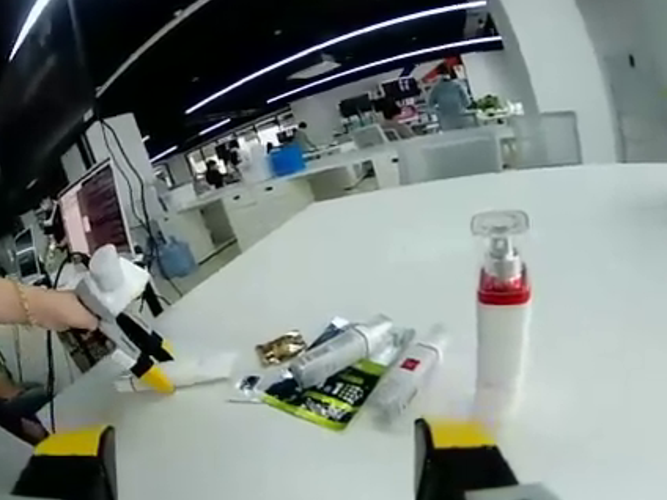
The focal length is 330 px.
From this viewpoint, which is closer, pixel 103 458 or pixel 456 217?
pixel 103 458

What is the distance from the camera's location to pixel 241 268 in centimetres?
80.0

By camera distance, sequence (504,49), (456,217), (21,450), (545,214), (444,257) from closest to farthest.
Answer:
(21,450)
(444,257)
(545,214)
(456,217)
(504,49)

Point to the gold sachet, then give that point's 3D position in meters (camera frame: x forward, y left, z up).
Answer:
[279,349], at (0.416, 0.069, -0.131)

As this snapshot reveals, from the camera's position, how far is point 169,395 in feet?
1.195

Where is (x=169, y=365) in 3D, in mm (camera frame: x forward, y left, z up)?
(392, 221, -159)

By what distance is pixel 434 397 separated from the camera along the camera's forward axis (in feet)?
0.897

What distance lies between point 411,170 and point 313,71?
183.59 inches

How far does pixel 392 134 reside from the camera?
3.702 meters

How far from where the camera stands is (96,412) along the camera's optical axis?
342 mm

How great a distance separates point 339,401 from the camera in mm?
298

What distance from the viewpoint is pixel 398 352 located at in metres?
0.348

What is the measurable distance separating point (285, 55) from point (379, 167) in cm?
308.1

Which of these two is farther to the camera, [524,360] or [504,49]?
[504,49]

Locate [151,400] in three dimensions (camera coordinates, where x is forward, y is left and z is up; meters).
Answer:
(0.358, 0.235, -0.201)

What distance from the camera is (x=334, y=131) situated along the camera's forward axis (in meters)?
5.281

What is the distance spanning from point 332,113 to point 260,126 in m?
1.239

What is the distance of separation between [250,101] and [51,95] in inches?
206.22
